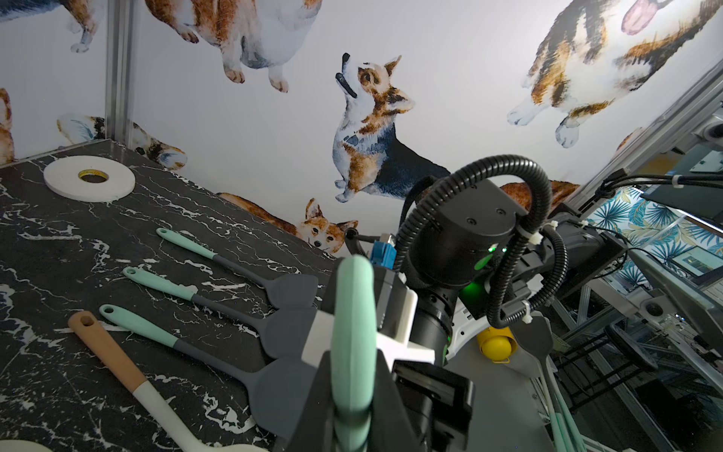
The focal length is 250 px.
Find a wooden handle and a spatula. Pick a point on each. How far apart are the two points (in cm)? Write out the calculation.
Wooden handle: pixel (84, 324), depth ≈ 32.4 cm
Spatula: pixel (292, 289), depth ≈ 51.1 cm
Gap in the image plane ≈ 22.2 cm
Depth gap = 51.1 - 32.4 = 18.7 cm
Straight-line distance = √(gap in the image plane² + depth gap²) = √(22.2² + 18.7²) = 29.0 cm
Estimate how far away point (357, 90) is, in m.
0.540
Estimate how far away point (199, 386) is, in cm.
34.1
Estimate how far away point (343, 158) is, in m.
0.609
